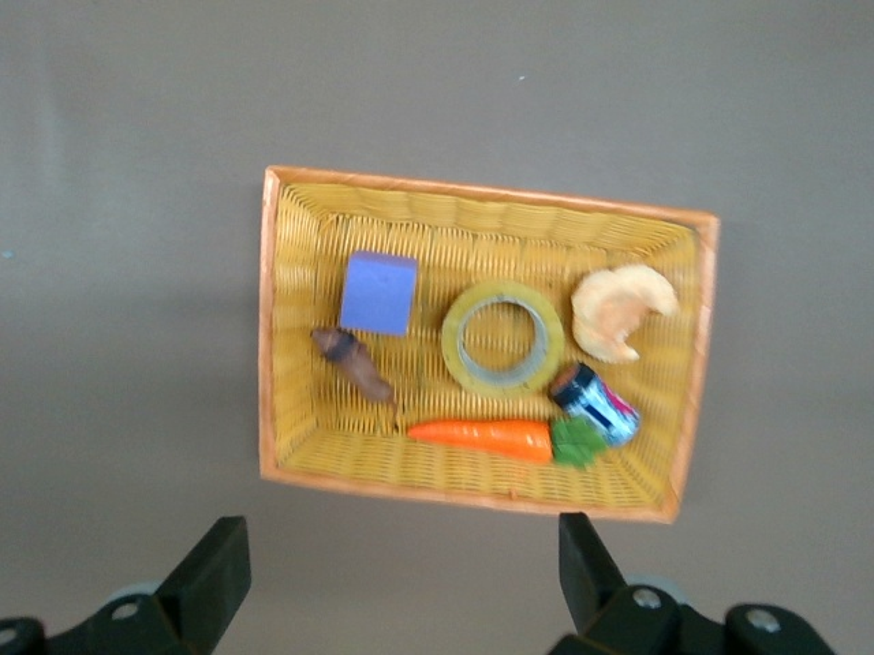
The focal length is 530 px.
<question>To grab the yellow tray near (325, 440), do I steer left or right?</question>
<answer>Left</answer>
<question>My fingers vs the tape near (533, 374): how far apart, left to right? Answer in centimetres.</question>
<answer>Right: 10.4 cm</answer>
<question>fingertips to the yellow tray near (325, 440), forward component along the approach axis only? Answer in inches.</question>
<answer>13.8 in</answer>
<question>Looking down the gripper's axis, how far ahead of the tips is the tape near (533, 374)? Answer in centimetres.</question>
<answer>34.5 cm</answer>
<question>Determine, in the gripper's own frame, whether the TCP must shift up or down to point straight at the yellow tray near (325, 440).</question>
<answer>Down</answer>
